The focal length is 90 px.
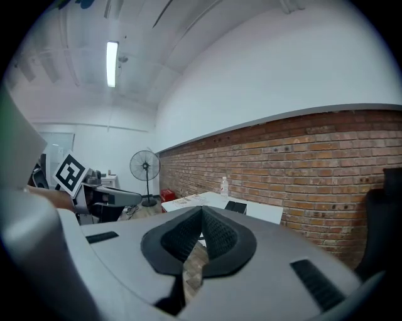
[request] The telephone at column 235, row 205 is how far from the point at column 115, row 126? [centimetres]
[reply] 355.2 cm
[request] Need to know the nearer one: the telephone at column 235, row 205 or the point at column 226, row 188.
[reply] the telephone at column 235, row 205
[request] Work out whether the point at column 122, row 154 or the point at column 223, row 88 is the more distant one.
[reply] the point at column 122, row 154
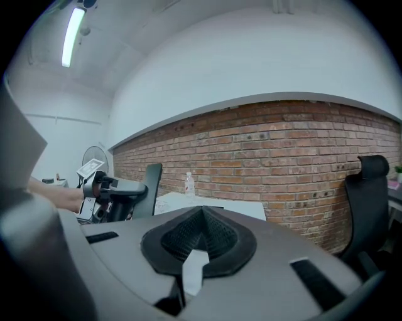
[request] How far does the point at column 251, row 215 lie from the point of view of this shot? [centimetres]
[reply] 44.5 cm
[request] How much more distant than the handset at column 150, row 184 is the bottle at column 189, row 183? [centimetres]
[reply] 43.9 cm
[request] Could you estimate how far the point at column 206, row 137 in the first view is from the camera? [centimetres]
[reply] 124.9 cm
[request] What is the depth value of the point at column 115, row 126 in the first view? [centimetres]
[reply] 221.8 cm
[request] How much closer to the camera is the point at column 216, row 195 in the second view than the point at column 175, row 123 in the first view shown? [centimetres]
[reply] 99.2 cm
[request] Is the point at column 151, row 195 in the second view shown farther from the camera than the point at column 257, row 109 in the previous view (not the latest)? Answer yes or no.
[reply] no
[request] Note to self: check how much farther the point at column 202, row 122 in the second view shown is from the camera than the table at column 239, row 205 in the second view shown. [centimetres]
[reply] 19.3 cm
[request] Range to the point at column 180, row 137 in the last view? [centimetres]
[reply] 87.6 cm
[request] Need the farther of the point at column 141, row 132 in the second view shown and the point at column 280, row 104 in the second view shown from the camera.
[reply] the point at column 141, row 132 in the second view shown
